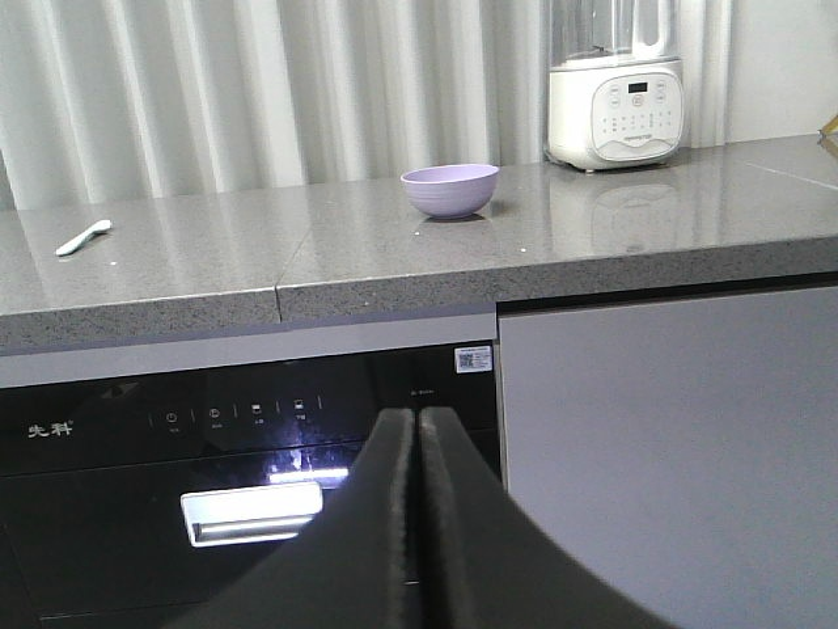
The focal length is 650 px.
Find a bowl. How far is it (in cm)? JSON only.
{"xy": [455, 190], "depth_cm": 83.9}
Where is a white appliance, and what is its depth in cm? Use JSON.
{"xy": [616, 92], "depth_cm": 103.3}
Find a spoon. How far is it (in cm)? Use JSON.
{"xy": [100, 226], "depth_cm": 101.1}
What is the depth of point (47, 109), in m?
1.28
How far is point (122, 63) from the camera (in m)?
1.23
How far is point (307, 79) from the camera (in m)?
1.24
